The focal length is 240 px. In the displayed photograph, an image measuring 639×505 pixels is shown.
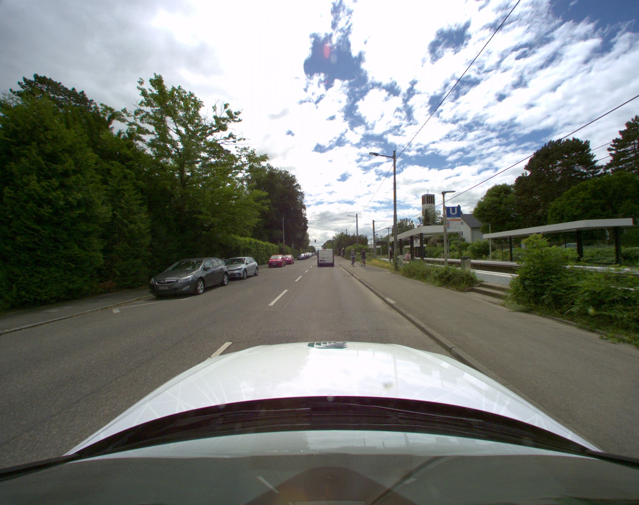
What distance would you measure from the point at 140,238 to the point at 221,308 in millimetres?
7879

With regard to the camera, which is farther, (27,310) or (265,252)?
(265,252)

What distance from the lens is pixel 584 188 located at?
1077 inches

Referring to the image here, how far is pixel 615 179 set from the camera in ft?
80.1

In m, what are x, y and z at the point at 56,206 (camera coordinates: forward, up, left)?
(7.97, 1.47, 8.93)

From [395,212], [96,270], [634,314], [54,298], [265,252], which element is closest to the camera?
[634,314]

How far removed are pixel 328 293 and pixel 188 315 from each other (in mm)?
4721

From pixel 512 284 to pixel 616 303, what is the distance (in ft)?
7.83

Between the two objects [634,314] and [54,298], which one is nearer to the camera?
[634,314]

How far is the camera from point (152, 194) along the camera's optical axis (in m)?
13.0

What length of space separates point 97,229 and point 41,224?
1701mm

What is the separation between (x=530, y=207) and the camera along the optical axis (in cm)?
3614

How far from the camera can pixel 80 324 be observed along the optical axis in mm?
5969

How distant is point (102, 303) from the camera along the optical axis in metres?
8.37

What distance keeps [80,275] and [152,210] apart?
19.9ft

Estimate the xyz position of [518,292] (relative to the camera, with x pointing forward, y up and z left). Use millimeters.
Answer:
(6130, -1040, -4995)

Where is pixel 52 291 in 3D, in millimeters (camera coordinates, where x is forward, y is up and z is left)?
(7975, -1325, 9068)

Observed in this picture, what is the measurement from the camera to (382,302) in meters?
7.33

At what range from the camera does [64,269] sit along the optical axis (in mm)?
8382

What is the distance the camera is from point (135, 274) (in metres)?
11.7

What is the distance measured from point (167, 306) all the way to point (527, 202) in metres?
45.9

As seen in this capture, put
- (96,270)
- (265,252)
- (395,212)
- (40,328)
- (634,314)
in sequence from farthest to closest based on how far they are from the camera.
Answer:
(265,252) → (395,212) → (96,270) → (40,328) → (634,314)

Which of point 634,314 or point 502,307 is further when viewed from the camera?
point 502,307
